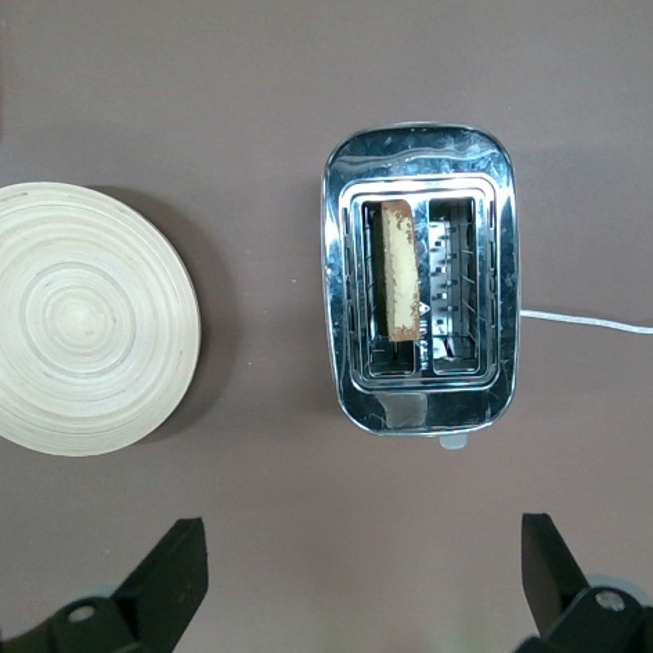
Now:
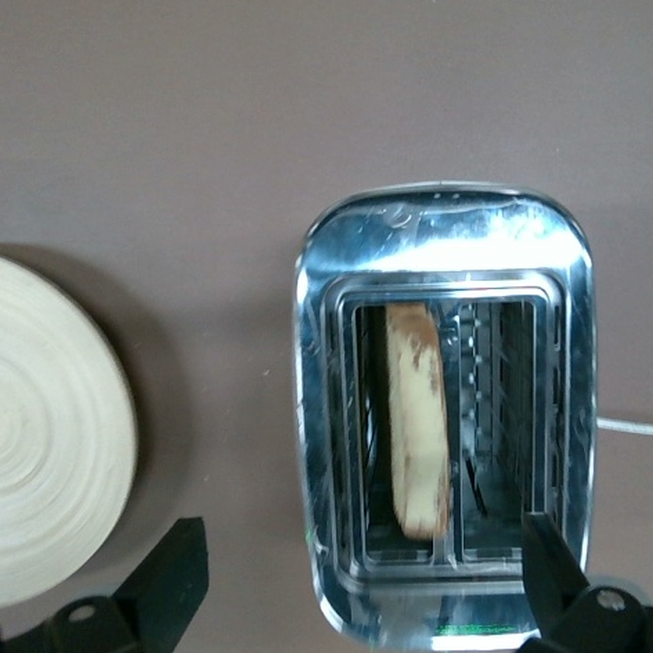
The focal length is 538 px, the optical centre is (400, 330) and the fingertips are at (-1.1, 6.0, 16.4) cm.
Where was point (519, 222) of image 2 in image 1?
[464, 145]
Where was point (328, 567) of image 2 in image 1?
[345, 375]
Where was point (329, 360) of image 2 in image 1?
[345, 239]
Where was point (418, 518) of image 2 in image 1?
[401, 323]
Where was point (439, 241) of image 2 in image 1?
[414, 159]
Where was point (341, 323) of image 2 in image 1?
[352, 214]
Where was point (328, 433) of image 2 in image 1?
[345, 286]
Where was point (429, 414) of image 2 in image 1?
[407, 254]
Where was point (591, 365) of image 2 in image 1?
[513, 239]
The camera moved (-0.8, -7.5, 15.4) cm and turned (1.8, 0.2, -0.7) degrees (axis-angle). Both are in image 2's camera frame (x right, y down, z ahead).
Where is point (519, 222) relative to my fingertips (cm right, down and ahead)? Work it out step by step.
In image 1: (464, 145)
Lens distortion: small
With the camera's turn undone = (464, 145) rotated by (-1.8, -0.2, 0.7) degrees = (464, 165)
Disparity in y = 165 - 222 = -57 px
Pixels from centre = 165 - 330 = -165 px
Depth = (focal length · move down - pixels from centre · move ahead) / disparity = (538 · (-7.5) - (-165) · 15.4) / (-57) = (-4035 - (-2541)) / (-57) = -1494 / (-57) = 26.2 cm
Right of the camera = (x - centre x) · depth / focal length = (519 - 400) · 26.2 / 538 = 5.8 cm
Down from the camera = (y - centre y) · depth / focal length = (222 - 330) · 26.2 / 538 = -5.3 cm
From the fingertips = (right, down, depth) - fingertips = (5.8, -5.3, 26.2) - (-1.1, 6.0, 16.4) = (6.9, -11.3, 9.8) cm
Between the fingers? no
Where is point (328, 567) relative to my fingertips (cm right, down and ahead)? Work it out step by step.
In image 1: (345, 375)
Lens distortion: small
With the camera's turn undone = (345, 375) rotated by (-1.8, -0.2, 0.7) degrees = (342, 391)
Disparity in y = 391 - 567 = -176 px
Pixels from centre = 391 - 330 = 61 px
Depth = (focal length · move down - pixels from centre · move ahead) / disparity = (538 · (-7.5) - 61 · 15.4) / (-176) = (-4035 - 939.4) / (-176) = -4974.4 / (-176) = 28.3 cm
Right of the camera = (x - centre x) · depth / focal length = (328 - 400) · 28.3 / 538 = -3.8 cm
Down from the camera = (y - centre y) · depth / focal length = (567 - 330) · 28.3 / 538 = 12.5 cm
From the fingertips = (right, down, depth) - fingertips = (-3.8, 12.5, 28.3) - (-1.1, 6.0, 16.4) = (-2.7, 6.5, 11.9) cm
Between the fingers? no
